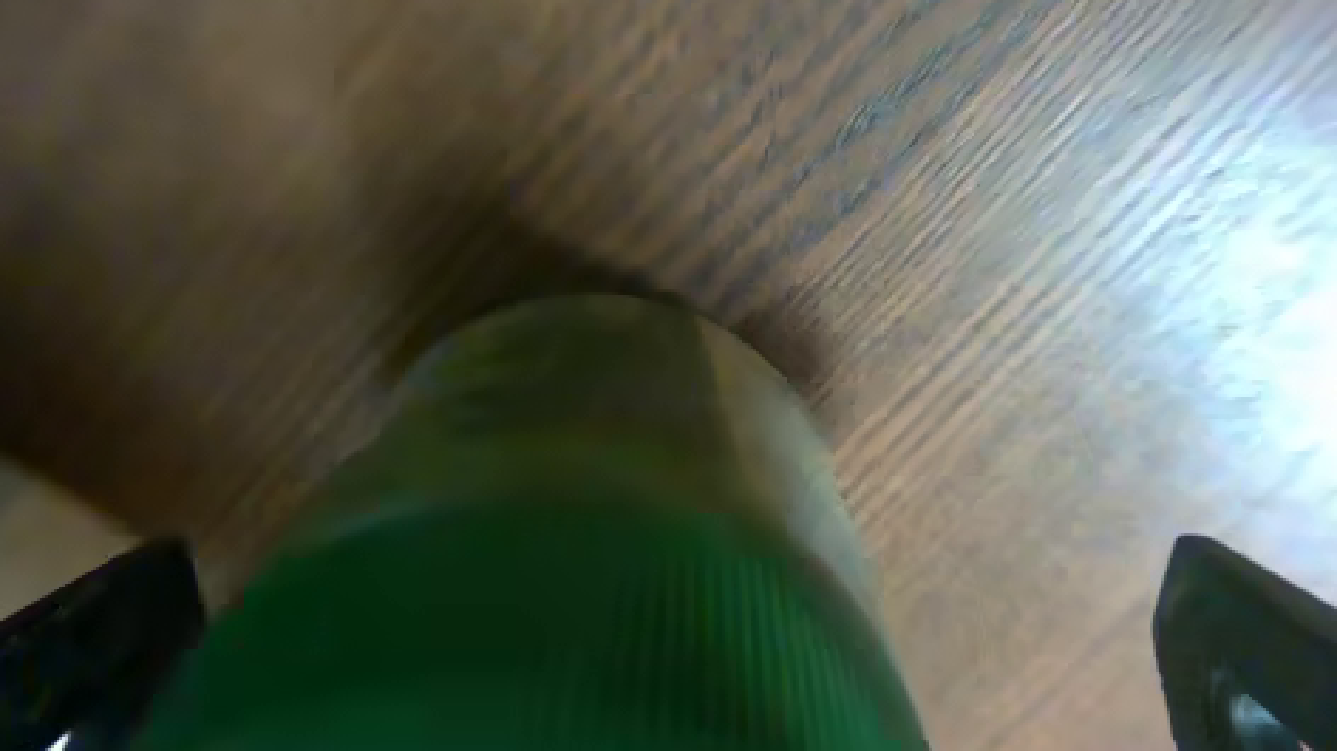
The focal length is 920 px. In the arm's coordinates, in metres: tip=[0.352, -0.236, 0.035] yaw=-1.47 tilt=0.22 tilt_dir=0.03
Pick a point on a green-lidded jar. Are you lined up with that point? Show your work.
Green-lidded jar: pixel (556, 565)
Spot straight below the gripper: (684, 427)
Error right in the picture: about -0.009 m
Error up in the picture: about 0.019 m (measured parallel to the ground, though from here the point appears below the landing spot)
Picture right, in the arm's axes = (cos(yaw), sin(yaw)) = (cos(-1.47), sin(-1.47)) = (0.101, -0.995)
Picture up, in the arm's axes = (-sin(yaw), cos(yaw)) = (0.995, 0.101)
Move = error right * picture right + error up * picture up = -0.009 * (0.101, -0.995) + 0.019 * (0.995, 0.101) = (0.018, 0.011) m
Target = tip + move = (0.352, -0.236) + (0.018, 0.011) = (0.370, -0.225) m
Distance to move = sqrt(0.018^2 + 0.011^2) = 0.021 m
Lined up (within 0.02 m)? 0.021 >= 0.02, so no
